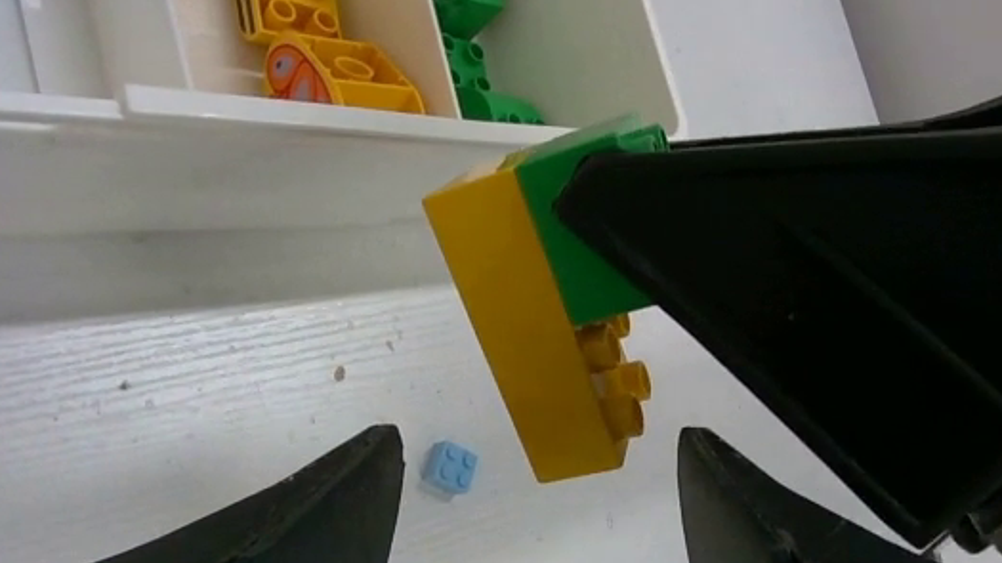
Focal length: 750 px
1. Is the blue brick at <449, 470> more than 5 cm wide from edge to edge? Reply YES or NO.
NO
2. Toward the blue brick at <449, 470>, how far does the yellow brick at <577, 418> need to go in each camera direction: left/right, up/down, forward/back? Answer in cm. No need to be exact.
5 cm to the left, 3 cm down and 14 cm forward
